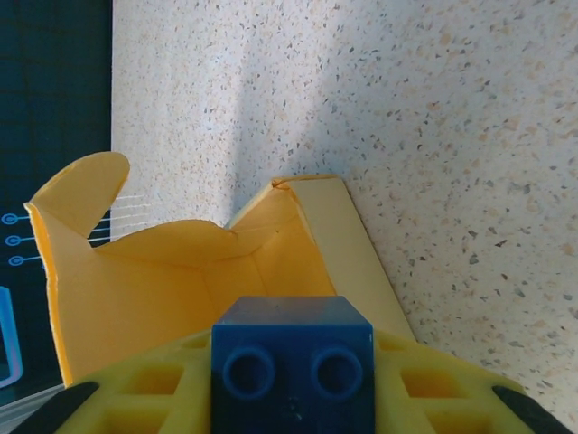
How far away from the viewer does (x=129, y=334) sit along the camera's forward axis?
0.114 meters

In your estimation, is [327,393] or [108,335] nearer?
[327,393]

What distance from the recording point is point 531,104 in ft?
0.370

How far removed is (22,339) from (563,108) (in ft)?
2.533

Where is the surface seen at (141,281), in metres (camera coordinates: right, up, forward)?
(-0.058, -0.026, 0.137)

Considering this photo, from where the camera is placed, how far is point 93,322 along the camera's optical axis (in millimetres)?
101

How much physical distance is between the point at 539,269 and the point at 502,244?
0.045 ft

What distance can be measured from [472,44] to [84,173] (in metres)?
0.139

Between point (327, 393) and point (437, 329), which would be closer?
point (327, 393)

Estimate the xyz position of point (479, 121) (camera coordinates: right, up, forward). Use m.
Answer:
(0.069, 0.034, 0.126)

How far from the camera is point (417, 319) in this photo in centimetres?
15.5

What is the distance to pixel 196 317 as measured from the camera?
16.5 centimetres

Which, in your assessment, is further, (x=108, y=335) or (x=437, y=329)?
(x=437, y=329)

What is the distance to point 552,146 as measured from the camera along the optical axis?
0.361 feet

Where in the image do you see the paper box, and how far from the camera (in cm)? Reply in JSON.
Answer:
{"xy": [181, 271], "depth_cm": 17.3}

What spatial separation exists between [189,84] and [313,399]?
283 millimetres

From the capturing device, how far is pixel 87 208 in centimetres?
11.5

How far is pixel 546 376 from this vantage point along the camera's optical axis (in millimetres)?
119
